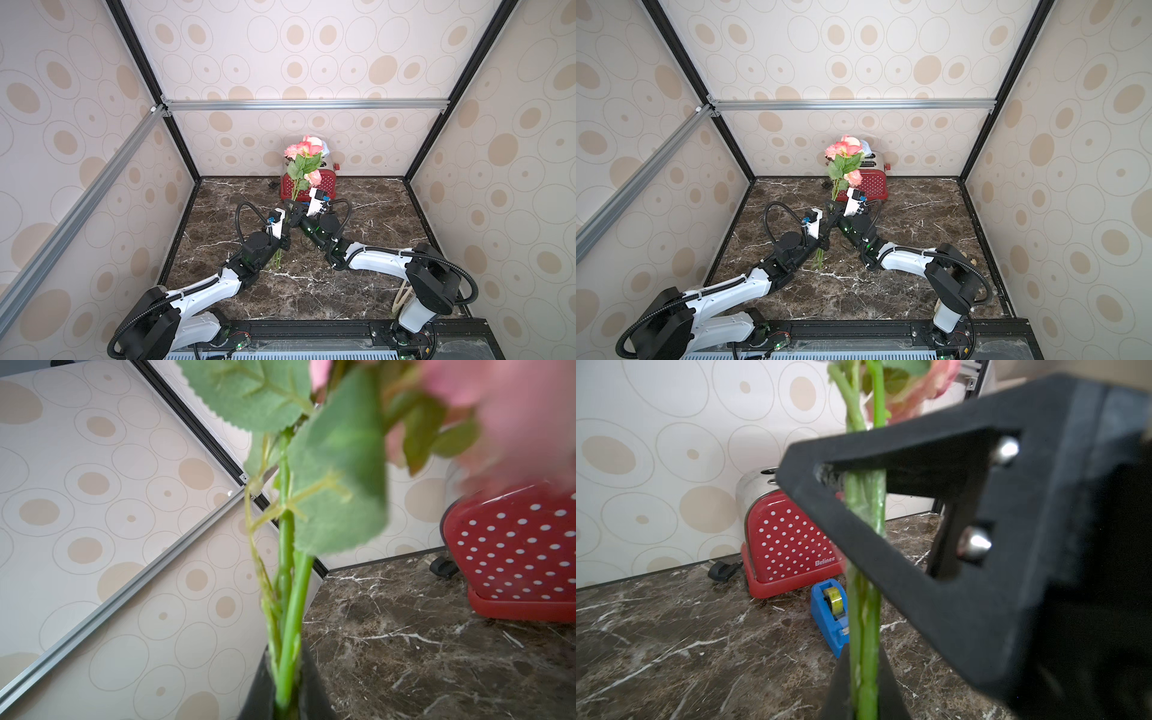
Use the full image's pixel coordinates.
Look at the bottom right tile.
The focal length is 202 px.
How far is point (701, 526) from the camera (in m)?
0.46
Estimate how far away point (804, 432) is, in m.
0.48
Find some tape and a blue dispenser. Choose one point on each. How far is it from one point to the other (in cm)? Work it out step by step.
Tape: pixel (834, 599), depth: about 33.1 cm
Blue dispenser: pixel (825, 628), depth: about 32.8 cm
Gap across the image: about 4.6 cm
Depth gap = 33.1 - 32.8 = 0.3 cm
Distance = sqrt(gap across the image^2 + depth gap^2) = sqrt(4.6^2 + 0.3^2) = 4.6 cm
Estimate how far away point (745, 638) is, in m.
0.33
